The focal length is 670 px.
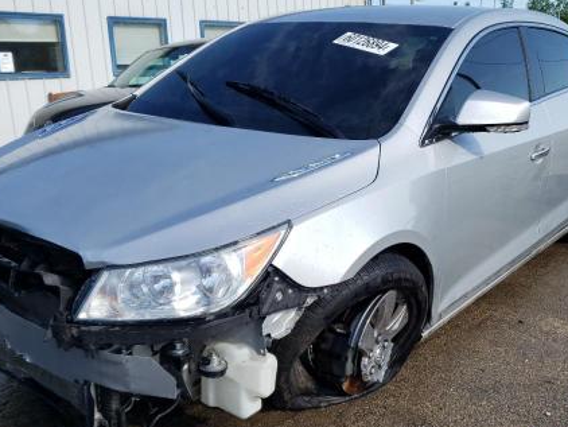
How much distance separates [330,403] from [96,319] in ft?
3.45

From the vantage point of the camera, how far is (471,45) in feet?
10.4

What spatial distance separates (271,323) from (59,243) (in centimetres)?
70

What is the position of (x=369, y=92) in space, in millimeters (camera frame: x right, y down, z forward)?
(367, -518, 2896)

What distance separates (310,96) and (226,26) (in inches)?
415

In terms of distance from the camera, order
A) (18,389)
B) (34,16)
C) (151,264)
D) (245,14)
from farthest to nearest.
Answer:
(245,14) > (34,16) > (18,389) > (151,264)

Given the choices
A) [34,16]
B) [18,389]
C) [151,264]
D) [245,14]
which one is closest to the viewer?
[151,264]

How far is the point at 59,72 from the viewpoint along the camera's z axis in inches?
427

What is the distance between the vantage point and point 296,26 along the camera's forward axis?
3.53 metres

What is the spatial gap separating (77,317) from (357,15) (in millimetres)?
2275

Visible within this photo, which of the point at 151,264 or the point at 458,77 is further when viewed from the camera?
the point at 458,77

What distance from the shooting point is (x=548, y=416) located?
2.73 m

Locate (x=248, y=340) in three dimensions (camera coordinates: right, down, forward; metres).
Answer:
(-0.11, 0.40, 2.07)

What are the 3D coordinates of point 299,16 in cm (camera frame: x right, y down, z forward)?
(8, -107, 370)

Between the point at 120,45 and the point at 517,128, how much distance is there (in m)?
9.80

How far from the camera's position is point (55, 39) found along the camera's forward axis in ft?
35.3

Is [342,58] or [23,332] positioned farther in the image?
[342,58]

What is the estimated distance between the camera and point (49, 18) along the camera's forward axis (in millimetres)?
10562

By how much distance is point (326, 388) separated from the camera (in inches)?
101

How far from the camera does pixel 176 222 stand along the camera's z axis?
204cm

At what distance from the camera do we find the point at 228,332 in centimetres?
199

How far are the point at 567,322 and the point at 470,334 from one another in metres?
0.61

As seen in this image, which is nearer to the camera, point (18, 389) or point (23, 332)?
point (23, 332)
